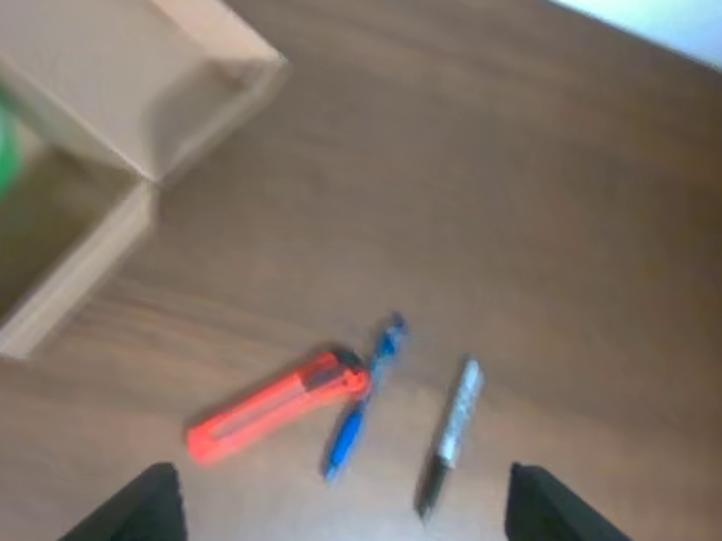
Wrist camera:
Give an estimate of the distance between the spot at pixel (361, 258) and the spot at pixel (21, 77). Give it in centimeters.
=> 28.1cm
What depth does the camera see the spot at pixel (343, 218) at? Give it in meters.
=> 0.529m
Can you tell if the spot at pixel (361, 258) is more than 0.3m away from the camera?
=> Yes
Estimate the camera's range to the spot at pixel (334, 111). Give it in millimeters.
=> 545mm
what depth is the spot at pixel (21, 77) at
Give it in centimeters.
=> 36.6cm
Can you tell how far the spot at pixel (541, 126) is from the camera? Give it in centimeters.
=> 61.7cm
